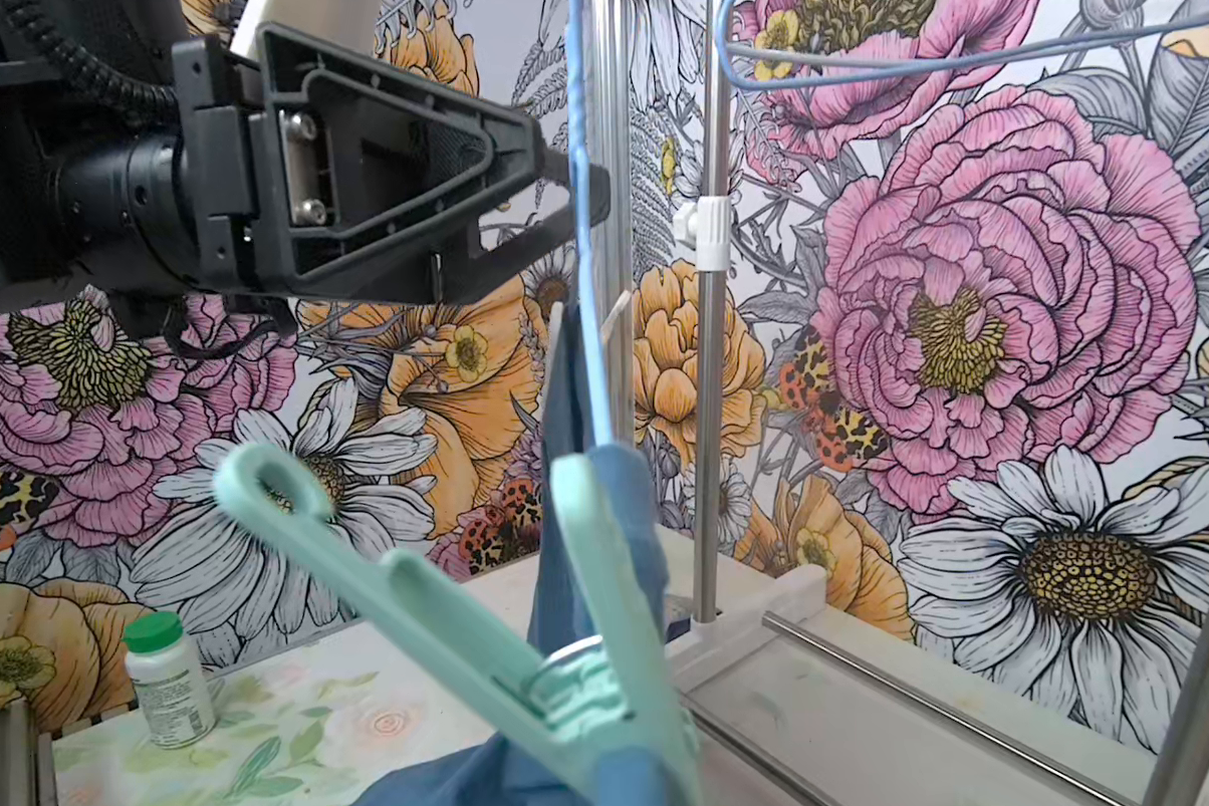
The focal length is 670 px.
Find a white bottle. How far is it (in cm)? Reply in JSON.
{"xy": [165, 661], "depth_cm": 55.2}
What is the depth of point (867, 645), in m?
0.71
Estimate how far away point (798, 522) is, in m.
0.83
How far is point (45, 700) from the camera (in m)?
0.64
